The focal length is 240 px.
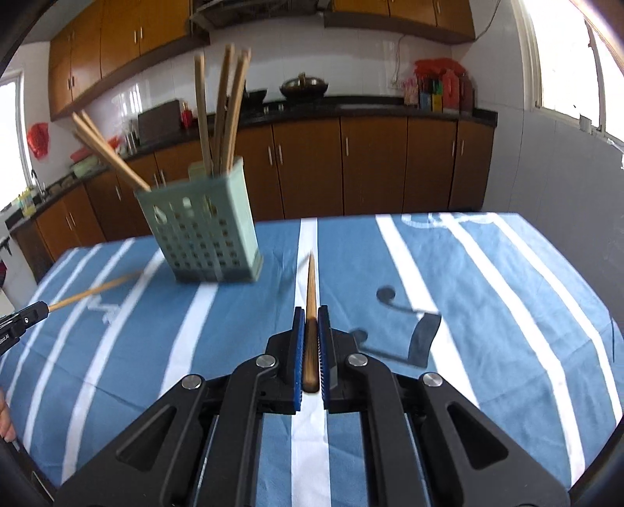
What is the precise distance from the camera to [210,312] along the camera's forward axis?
25.6 centimetres

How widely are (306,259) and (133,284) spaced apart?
10.97 inches

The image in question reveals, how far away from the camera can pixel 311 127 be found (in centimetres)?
118.8

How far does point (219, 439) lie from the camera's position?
4.4cm

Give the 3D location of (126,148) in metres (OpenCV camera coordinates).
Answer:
(-1.585, -0.899, 1.460)

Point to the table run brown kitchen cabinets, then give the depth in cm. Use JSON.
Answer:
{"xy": [350, 163], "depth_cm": 132.5}

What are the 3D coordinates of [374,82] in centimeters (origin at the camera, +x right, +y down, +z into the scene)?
(47.9, -131.7, 147.7)

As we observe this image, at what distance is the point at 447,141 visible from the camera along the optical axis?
124.2cm

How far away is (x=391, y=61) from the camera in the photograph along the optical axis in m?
1.362

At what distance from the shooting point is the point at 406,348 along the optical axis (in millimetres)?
202

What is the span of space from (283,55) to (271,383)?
6.422 ft

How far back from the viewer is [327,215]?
1.519 m

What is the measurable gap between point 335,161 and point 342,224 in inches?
40.83

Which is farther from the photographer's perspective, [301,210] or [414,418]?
[301,210]

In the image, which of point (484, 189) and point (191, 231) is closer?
point (191, 231)

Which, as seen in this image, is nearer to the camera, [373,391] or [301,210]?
[373,391]

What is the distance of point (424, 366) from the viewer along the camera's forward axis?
0.184 meters

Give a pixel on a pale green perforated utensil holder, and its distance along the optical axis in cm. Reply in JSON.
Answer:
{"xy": [202, 230], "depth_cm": 25.2}

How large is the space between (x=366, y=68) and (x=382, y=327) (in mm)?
1926
